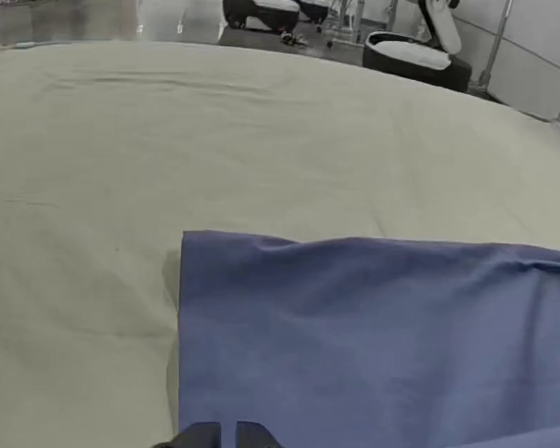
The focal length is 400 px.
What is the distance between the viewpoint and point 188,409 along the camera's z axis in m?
0.176

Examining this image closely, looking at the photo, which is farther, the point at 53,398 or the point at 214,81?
the point at 214,81

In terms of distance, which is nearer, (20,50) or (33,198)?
(33,198)

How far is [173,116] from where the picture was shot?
1.527 ft

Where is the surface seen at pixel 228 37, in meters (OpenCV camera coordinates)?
(-0.428, -1.713, 3.361)

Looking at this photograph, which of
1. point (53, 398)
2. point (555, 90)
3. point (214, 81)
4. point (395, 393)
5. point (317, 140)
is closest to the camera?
point (53, 398)

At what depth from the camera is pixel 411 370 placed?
220 mm

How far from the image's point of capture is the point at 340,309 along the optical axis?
25.1 centimetres

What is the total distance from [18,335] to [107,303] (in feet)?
0.194

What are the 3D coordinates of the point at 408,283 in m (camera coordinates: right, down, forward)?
(0.095, 0.042, 0.280)

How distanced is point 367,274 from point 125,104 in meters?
0.389

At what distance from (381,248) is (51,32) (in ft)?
14.390

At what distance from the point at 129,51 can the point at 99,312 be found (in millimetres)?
654

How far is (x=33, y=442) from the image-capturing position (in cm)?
14.4

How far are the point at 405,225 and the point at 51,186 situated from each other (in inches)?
12.76

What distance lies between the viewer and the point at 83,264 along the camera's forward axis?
0.807 feet

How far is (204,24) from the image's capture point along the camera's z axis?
387.1cm

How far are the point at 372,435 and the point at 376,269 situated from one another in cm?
12.4

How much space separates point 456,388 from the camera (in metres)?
0.213

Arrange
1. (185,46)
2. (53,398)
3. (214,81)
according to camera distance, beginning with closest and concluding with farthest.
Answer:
(53,398)
(214,81)
(185,46)

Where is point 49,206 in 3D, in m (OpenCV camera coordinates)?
(-0.188, -0.017, 0.288)

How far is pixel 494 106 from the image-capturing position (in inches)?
36.34

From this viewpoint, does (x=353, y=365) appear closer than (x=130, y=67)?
Yes
